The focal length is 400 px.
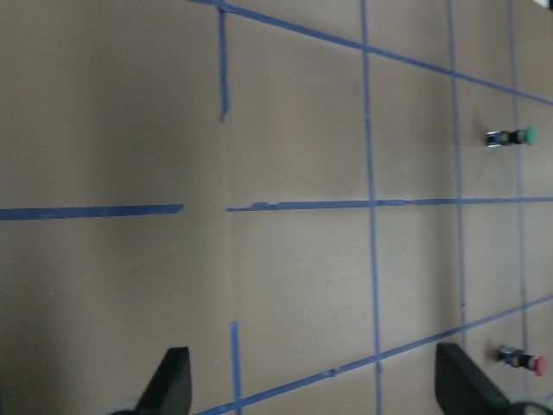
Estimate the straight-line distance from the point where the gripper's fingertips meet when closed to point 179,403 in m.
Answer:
0.054

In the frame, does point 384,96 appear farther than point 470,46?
No

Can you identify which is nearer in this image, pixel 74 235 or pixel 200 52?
pixel 74 235

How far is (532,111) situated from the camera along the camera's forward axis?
930 mm

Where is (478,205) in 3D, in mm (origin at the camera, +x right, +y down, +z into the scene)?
(396, -8, 797)

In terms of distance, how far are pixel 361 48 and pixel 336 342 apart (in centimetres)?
43.9

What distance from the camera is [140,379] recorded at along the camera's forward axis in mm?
424

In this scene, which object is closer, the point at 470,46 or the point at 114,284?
the point at 114,284

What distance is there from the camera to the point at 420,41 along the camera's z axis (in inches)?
26.92

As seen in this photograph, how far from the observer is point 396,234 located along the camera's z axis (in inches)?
25.83

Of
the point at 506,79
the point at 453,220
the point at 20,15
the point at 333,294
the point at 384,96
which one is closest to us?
the point at 20,15

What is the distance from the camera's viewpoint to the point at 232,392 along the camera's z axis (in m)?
0.485

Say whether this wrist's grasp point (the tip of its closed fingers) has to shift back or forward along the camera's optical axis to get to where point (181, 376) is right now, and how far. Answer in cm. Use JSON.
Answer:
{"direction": "back", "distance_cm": 2.7}

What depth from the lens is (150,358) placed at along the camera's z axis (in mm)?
429

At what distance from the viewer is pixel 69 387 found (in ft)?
1.265

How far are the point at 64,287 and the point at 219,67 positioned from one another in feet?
0.957

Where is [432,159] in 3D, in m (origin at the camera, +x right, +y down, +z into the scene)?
(0.271, -0.088, 0.708)

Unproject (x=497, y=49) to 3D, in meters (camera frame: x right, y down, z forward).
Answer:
(0.456, -0.333, 0.834)

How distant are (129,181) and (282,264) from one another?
0.717ft

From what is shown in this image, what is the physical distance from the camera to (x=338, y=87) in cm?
58.0

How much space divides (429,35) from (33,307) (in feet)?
2.334

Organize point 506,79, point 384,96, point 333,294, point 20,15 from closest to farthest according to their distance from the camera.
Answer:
point 20,15
point 333,294
point 384,96
point 506,79

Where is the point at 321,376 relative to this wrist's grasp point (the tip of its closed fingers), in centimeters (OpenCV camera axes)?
(4.8, 17.9, 40.6)

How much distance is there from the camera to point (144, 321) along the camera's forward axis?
425 mm

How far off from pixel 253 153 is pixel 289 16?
192 mm

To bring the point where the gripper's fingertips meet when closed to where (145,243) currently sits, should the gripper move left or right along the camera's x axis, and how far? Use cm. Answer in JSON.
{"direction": "left", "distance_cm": 15.4}

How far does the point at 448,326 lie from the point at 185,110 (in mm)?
604
